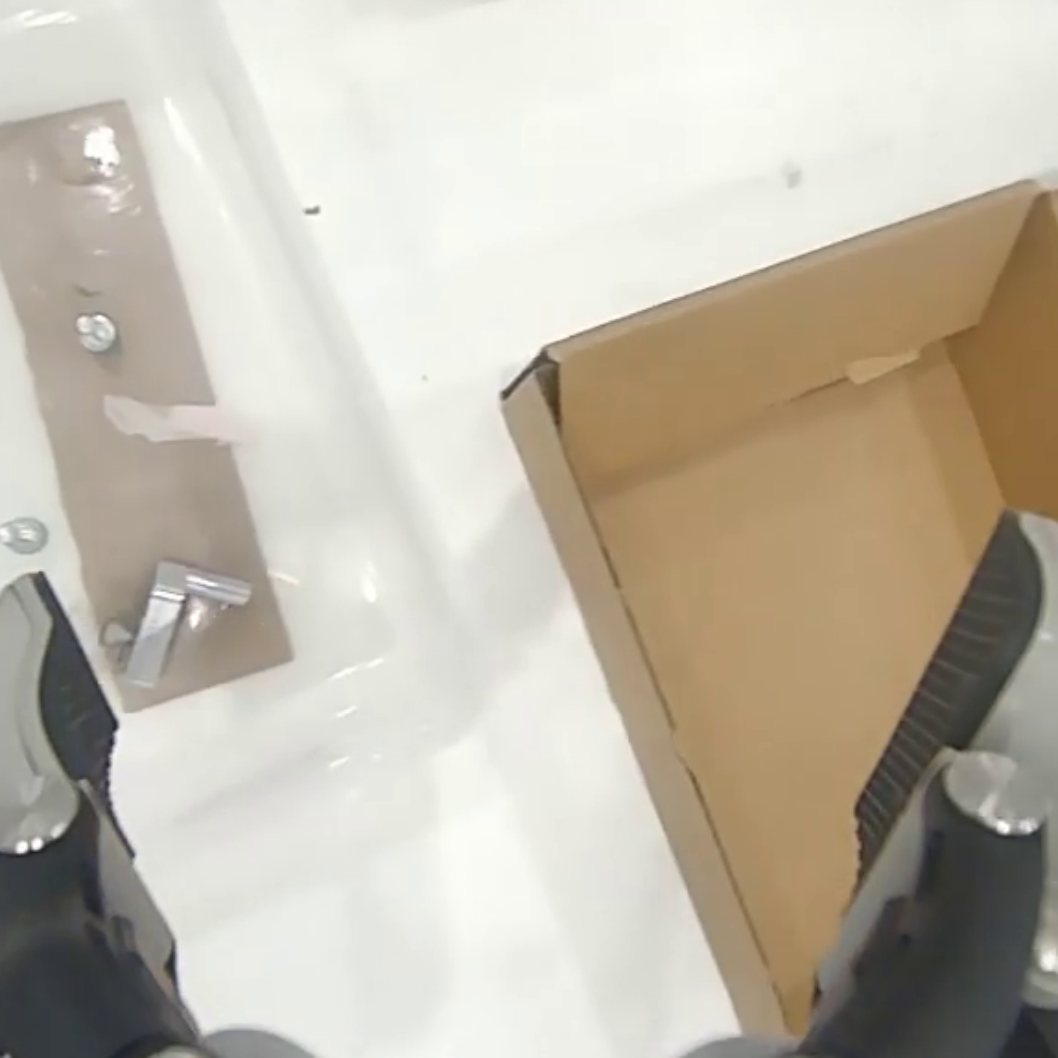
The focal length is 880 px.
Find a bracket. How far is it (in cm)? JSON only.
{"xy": [163, 620], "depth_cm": 31.7}
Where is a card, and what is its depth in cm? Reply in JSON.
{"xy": [135, 201], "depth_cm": 32.0}
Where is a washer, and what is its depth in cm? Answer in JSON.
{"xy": [17, 531], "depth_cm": 30.5}
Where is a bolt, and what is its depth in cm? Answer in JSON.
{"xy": [94, 336], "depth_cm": 31.4}
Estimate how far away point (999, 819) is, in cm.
7.7
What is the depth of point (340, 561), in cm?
33.4
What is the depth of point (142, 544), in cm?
31.7
